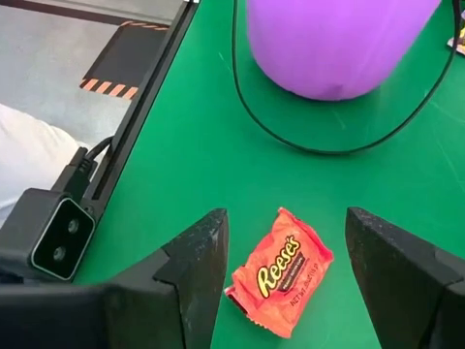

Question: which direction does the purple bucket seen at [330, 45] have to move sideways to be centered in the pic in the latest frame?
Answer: left

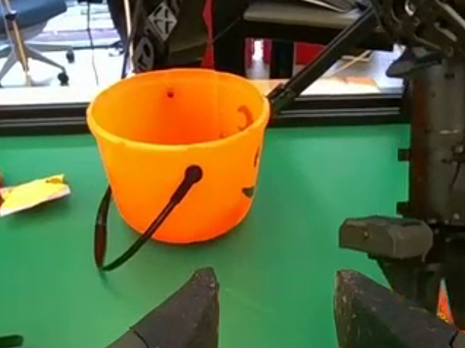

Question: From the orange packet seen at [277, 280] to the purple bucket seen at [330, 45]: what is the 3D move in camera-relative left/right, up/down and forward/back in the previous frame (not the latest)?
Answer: right by 4.1 cm, up by 16.3 cm, forward by 3.1 cm

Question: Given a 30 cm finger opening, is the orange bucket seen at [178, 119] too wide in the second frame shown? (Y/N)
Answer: N

